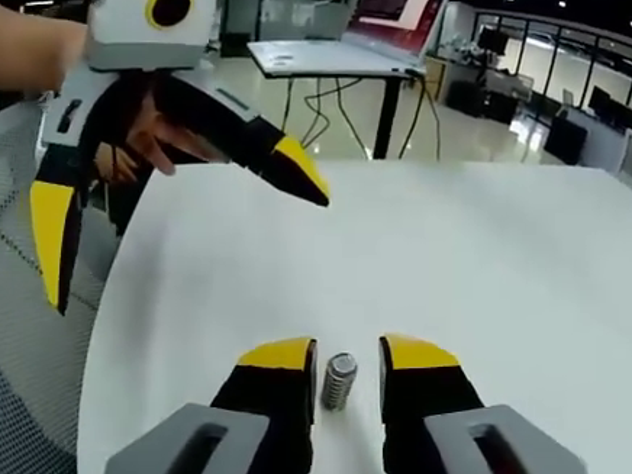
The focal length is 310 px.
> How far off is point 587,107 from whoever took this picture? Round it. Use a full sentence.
From where the picture was taken, point 587,107 is about 289 cm away.
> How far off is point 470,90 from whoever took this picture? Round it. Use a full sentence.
From where the picture was taken, point 470,90 is about 378 cm away.
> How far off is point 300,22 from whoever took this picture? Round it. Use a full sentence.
From where the picture was taken, point 300,22 is about 421 cm away.
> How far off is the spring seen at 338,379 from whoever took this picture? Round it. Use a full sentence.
From where the picture was taken, the spring seen at 338,379 is about 15 cm away.
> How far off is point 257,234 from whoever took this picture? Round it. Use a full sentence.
From where the picture was taken, point 257,234 is about 31 cm away.
